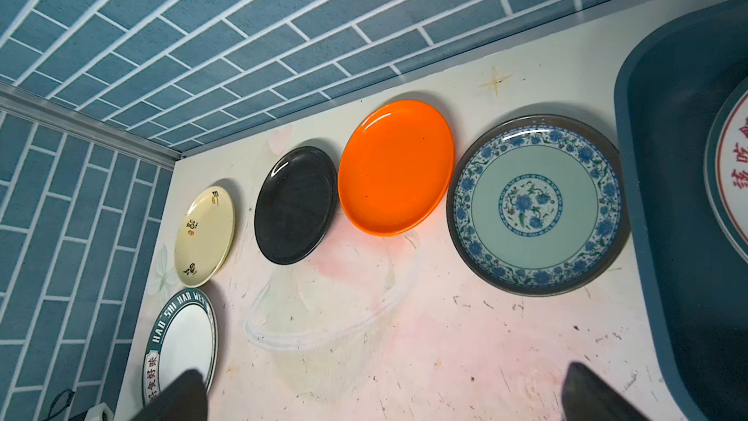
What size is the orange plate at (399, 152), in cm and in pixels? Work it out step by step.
Physical size ≈ 15.0 cm
Edges: (375, 234), (416, 100)
Apparent size = √((416 - 375)² + (234 - 100)²) = 140 px
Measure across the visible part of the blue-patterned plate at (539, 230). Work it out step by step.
Physical size ≈ 14.9 cm
Edges: (522, 117), (548, 294)
Apparent size = √((548 - 522)² + (294 - 117)²) = 179 px
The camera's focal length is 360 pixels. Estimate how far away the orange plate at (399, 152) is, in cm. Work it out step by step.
Depth = focal length × physical size / apparent size = 360 × 15.0 / 140 = 38.6 cm
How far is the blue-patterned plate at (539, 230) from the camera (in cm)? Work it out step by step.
Depth = focal length × physical size / apparent size = 360 × 14.9 / 179 = 30.0 cm
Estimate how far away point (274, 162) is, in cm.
55.8
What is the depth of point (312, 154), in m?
0.49
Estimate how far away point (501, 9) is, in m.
0.39
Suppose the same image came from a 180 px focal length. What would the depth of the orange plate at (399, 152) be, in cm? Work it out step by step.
Depth = focal length × physical size / apparent size = 180 × 15.0 / 140 = 19.3 cm
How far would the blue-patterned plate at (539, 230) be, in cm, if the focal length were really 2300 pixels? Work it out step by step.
Depth = focal length × physical size / apparent size = 2300 × 14.9 / 179 = 191.5 cm
